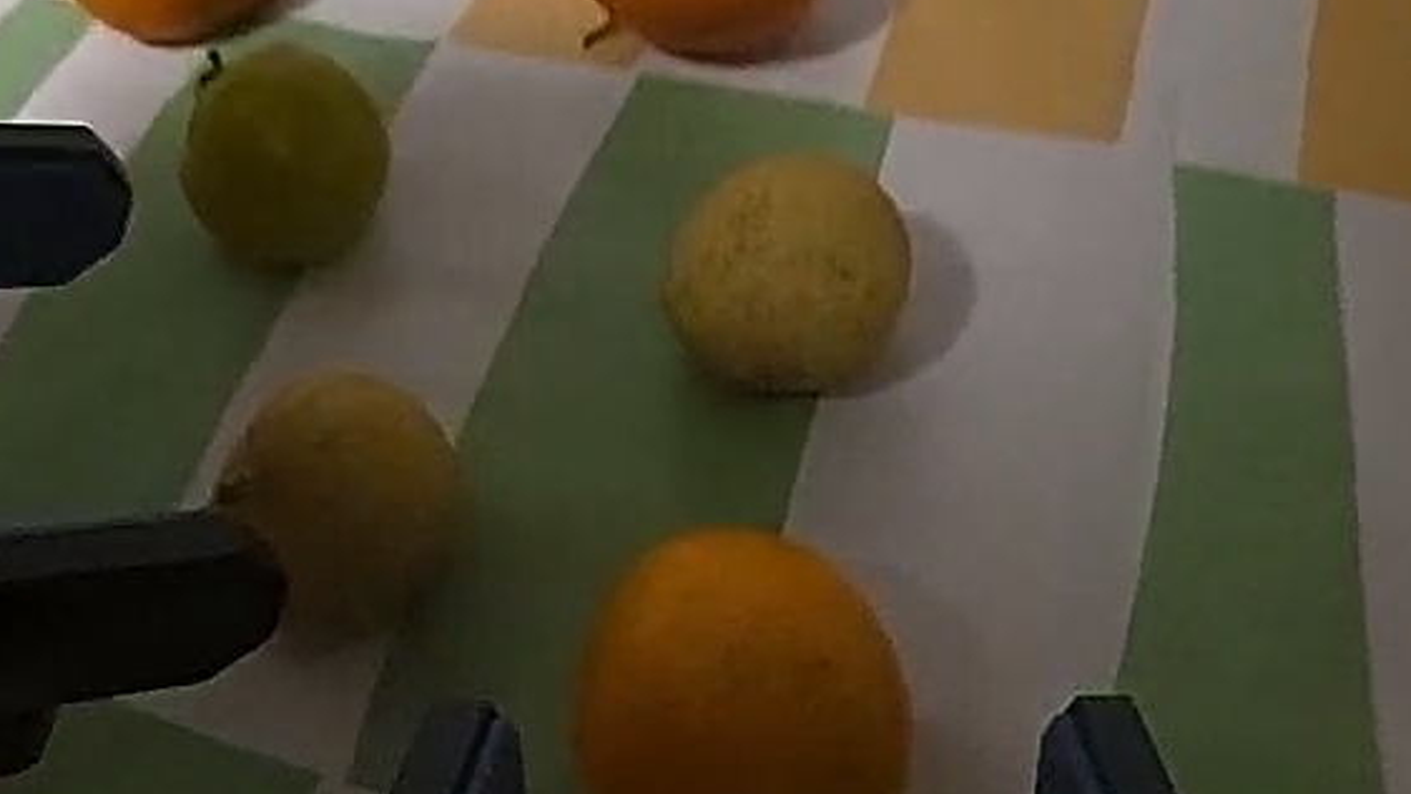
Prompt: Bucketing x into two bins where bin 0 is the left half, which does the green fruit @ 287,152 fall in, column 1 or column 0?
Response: column 0

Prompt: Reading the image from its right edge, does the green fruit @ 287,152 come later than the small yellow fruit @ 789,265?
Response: yes

